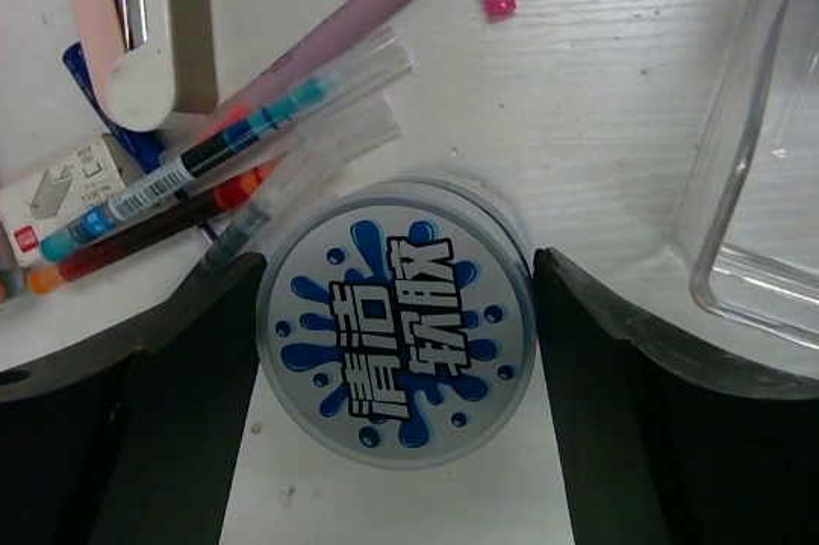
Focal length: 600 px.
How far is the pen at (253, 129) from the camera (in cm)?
20.6
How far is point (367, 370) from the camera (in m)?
0.134
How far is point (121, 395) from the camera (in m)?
0.075
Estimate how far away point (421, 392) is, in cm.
13.3
